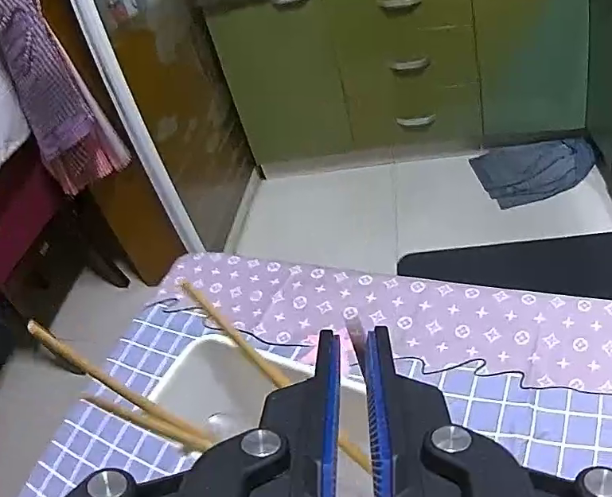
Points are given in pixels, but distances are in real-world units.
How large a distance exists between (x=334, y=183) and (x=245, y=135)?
0.397 meters

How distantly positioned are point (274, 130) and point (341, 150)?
0.265 m

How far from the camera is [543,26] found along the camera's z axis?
1.337 meters

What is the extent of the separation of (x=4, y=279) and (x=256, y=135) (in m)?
1.057

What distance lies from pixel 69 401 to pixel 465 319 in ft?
4.555

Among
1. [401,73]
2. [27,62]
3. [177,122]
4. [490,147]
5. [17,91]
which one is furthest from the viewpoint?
[490,147]

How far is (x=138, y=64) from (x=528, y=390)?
47.75 inches

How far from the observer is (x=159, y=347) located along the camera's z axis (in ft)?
1.576

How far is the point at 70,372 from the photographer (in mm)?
1471

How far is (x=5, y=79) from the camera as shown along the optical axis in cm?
105.5

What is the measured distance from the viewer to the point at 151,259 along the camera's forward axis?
5.195ft

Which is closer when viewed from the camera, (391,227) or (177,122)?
(177,122)

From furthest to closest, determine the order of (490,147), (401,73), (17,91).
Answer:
1. (490,147)
2. (401,73)
3. (17,91)

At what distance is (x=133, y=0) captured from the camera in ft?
3.795

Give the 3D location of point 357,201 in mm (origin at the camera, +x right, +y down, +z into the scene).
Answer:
(185, -169, 1755)

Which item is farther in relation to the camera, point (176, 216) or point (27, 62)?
point (176, 216)

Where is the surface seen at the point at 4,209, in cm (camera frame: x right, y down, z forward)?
(-84.9, -9.9, 118.6)

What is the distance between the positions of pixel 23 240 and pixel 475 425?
134.5 cm

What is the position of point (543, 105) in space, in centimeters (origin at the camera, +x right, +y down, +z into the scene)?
(84.1, -51.0, 155.1)

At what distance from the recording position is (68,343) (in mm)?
1570

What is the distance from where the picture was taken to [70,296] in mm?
1763

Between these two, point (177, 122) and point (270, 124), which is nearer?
point (177, 122)

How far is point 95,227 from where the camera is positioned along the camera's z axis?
158.4 cm
